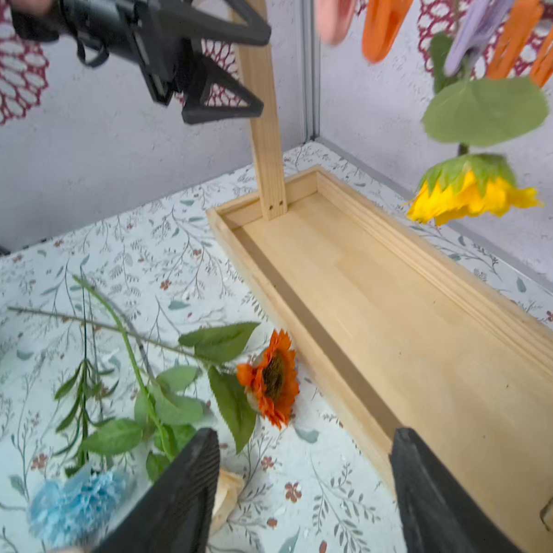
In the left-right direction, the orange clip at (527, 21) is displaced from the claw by 15.5 cm to the right.
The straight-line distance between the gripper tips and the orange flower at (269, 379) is 23.8 cm.
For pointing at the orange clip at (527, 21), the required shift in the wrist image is up.
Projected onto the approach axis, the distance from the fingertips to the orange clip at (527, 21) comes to 20.6 cm.
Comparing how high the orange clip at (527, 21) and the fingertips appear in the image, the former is higher.
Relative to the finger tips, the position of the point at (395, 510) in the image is lower.
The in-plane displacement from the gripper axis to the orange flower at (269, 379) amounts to 3.8 cm to the left and 15.1 cm down.
